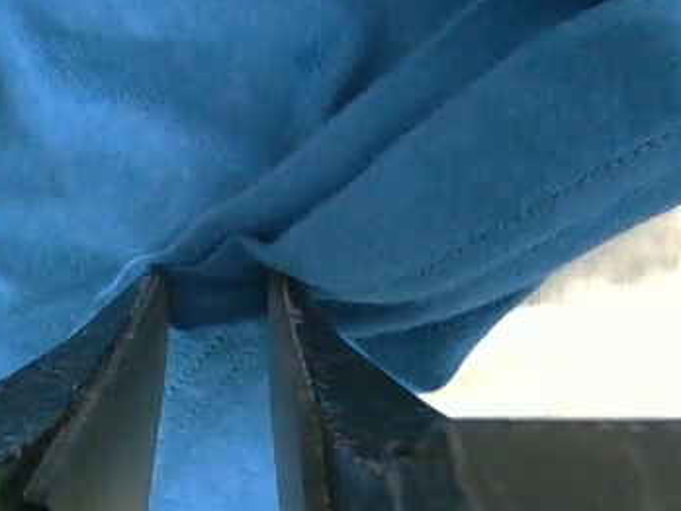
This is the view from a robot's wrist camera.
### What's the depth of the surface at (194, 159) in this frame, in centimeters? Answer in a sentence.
The distance between the lens and the surface at (194, 159) is 13.2 cm.

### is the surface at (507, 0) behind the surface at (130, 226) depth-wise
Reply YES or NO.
NO.

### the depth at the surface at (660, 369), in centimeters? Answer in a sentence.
The picture puts the surface at (660, 369) at a depth of 16.3 cm.

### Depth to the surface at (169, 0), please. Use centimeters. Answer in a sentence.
The depth of the surface at (169, 0) is 11.7 cm.

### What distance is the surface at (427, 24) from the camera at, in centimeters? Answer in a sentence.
In camera coordinates, the surface at (427, 24) has a depth of 12.2 cm.

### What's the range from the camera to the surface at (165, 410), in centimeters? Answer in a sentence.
The depth of the surface at (165, 410) is 16.6 cm.

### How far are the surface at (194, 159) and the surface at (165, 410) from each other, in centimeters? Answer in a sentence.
The surface at (165, 410) lies at a distance from the surface at (194, 159) of about 6.1 cm.

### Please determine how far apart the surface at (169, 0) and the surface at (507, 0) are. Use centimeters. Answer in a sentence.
The direct distance between the surface at (169, 0) and the surface at (507, 0) works out to 5.2 cm.

